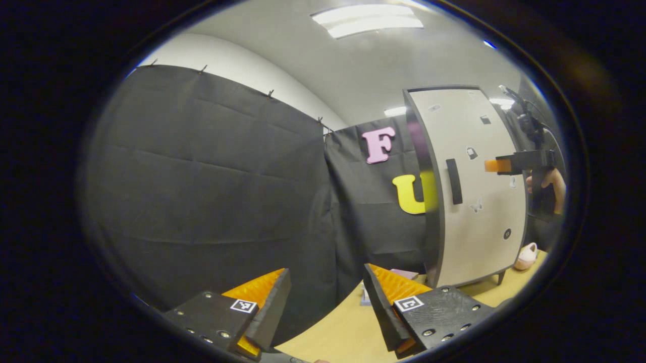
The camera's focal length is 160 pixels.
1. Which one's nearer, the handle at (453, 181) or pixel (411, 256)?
Closer: the handle at (453, 181)
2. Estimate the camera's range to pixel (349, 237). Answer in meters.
Maybe 1.067m.
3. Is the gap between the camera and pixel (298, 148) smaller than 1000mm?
No
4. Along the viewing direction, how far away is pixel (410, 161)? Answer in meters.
That's 1.074m.
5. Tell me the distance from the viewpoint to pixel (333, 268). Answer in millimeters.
Pixel (333, 268) sits about 1010mm away.
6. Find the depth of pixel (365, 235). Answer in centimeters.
Around 102.0cm.
